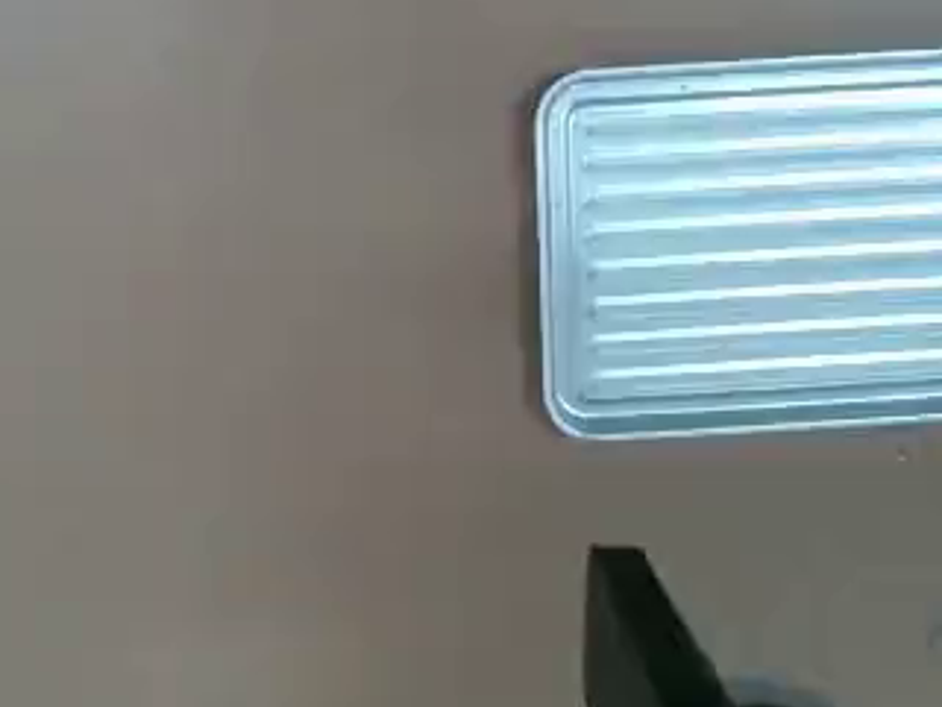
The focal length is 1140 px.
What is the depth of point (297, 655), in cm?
64.3
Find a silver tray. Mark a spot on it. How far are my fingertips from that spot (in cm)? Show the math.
Where the fingertips would meet: pixel (261, 564), depth: about 15.6 cm
Silver tray: pixel (782, 244), depth: about 60.2 cm
Forward = object depth - fingertip depth = 60.2 - 15.6 = 44.6 cm
Right of the fingertips: about 25.2 cm
Down from the fingertips: about -2.4 cm
Straight-line distance = sqrt(forward^2 + right^2 + down^2) = sqrt(44.6^2 + 25.2^2 + (-2.4)^2) = 51.3 cm
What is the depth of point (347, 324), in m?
0.614
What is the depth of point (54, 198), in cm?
60.5
